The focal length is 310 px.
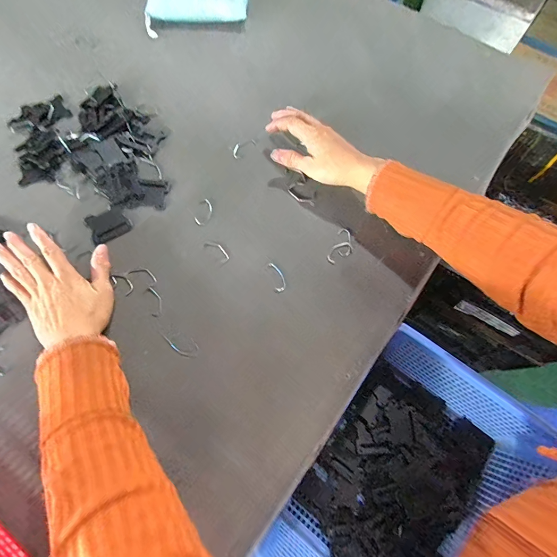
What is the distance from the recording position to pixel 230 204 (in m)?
0.42

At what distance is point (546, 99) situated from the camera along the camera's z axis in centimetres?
136.2

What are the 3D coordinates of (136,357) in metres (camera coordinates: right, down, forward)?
(-0.154, 0.086, 0.341)

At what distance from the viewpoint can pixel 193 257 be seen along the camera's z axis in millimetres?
384

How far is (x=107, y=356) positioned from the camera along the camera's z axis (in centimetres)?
30.5

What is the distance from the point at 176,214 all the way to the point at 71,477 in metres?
0.29

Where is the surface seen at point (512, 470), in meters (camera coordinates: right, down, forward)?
(0.288, 0.237, 0.386)

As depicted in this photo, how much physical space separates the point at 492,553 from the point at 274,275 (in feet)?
0.96

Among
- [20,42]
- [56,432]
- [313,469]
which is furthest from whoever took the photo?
[20,42]

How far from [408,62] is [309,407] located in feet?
1.83

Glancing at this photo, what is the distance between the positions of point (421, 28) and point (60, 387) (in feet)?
2.31

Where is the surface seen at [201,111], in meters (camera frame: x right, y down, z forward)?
(-0.118, -0.256, 0.480)

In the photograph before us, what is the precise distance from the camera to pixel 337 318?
0.37 meters

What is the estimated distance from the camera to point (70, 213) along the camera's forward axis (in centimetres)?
40.9

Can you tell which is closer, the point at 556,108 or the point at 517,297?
the point at 517,297

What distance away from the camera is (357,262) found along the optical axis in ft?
1.28

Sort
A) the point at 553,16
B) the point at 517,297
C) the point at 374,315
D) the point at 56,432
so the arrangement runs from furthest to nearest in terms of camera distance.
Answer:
the point at 553,16
the point at 374,315
the point at 517,297
the point at 56,432

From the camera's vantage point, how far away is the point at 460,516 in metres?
0.39

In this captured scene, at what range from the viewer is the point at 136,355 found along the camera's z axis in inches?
13.47

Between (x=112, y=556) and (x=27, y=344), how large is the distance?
261mm

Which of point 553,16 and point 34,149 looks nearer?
point 34,149

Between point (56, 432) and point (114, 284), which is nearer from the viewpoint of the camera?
point (56, 432)

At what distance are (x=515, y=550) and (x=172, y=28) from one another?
75.3cm
